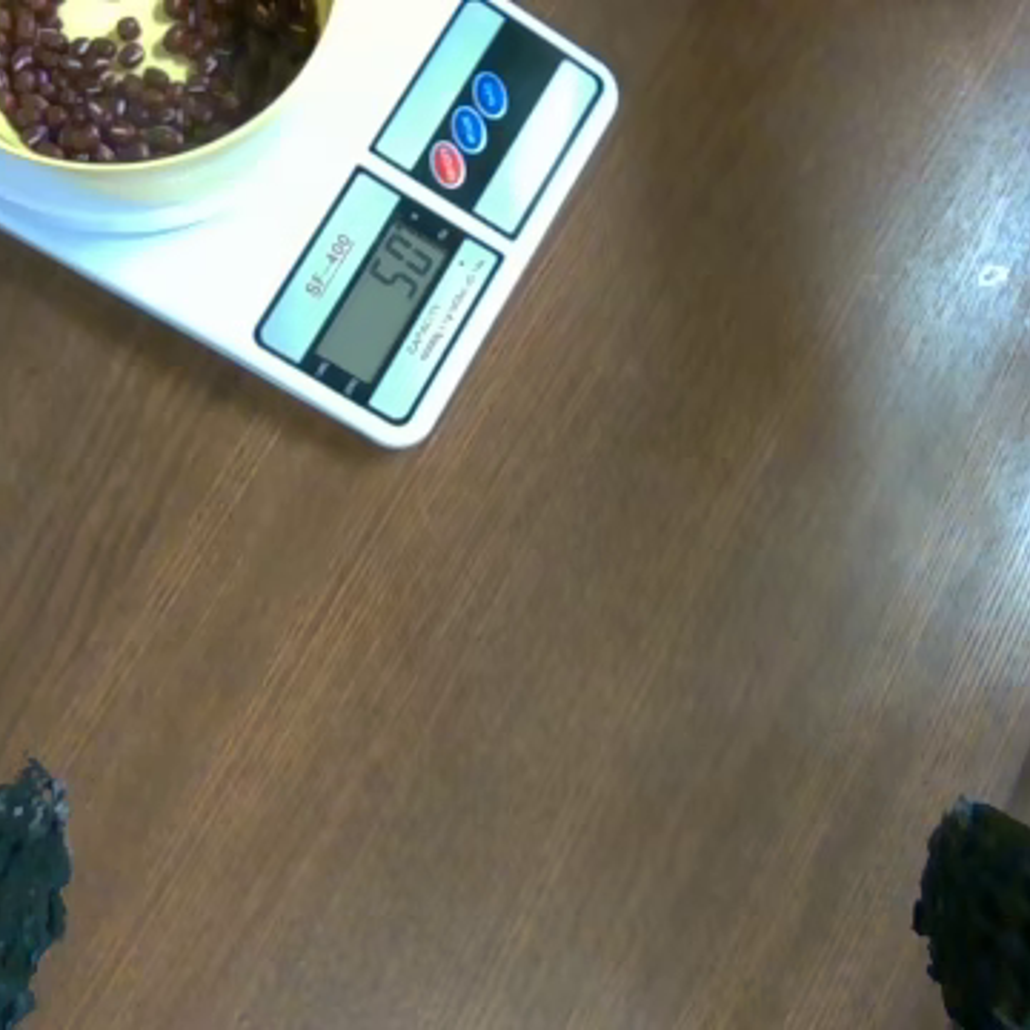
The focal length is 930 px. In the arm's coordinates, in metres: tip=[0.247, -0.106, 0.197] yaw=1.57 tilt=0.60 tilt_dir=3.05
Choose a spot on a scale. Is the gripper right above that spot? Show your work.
Scale: at (341, 276)
Spot straight below the gripper: (468, 713)
Error right in the image ≈ -0.042 m
Error up in the image ≈ 0.139 m
Image right, in the arm's axes = (cos(yaw), sin(yaw)) = (cos(1.57), sin(1.57)) = (0.001, 1.000)
Image up, in the arm's axes = (-sin(yaw), cos(yaw)) = (-1.000, 0.001)
Move = error right · image right + error up · image up = -0.042 · (0.001, 1.000) + 0.139 · (-1.000, 0.001) = (-0.139, -0.042) m
New position = tip + move = (0.247, -0.106) + (-0.139, -0.042) = (0.108, -0.148) m
Distance to move = √((-0.139)² + (-0.042)²) = 0.145 m
Lined up (within 0.02 m)? 0.145 ≥ 0.02, so no
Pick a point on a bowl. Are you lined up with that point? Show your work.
Bowl: at (175, 187)
Spot straight below the gripper: (468, 713)
Error right in the image ≈ -0.085 m
Error up in the image ≈ 0.149 m
Image right, in the arm's axes = (cos(yaw), sin(yaw)) = (cos(1.57), sin(1.57)) = (0.001, 1.000)
Image up, in the arm's axes = (-sin(yaw), cos(yaw)) = (-1.000, 0.001)
Move = error right · image right + error up · image up = -0.085 · (0.001, 1.000) + 0.149 · (-1.000, 0.001) = (-0.149, -0.085) m
New position = tip + move = (0.247, -0.106) + (-0.149, -0.085) = (0.098, -0.191) m
Distance to move = √((-0.149)² + (-0.085)²) = 0.172 m
Lined up (within 0.02 m)? 0.172 ≥ 0.02, so no
